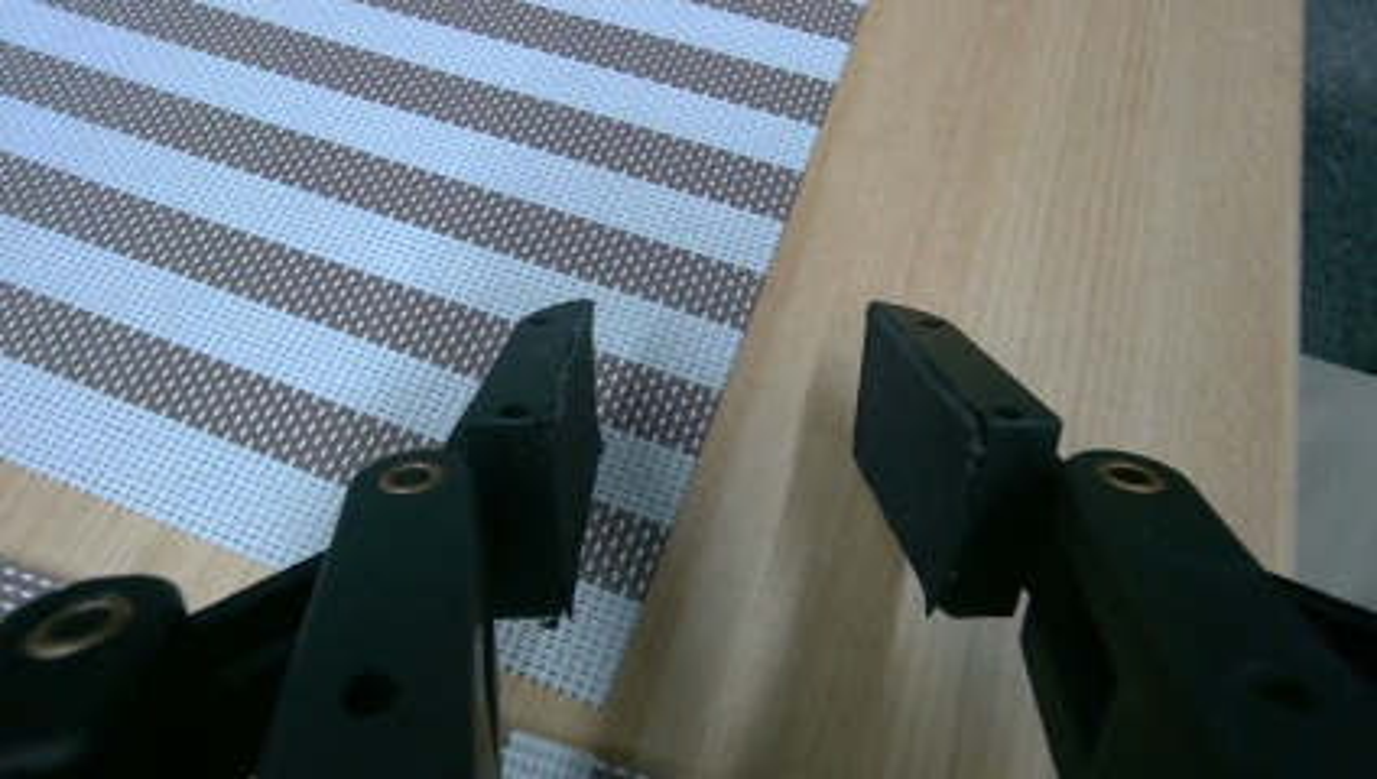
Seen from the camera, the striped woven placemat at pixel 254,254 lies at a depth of 12 cm.
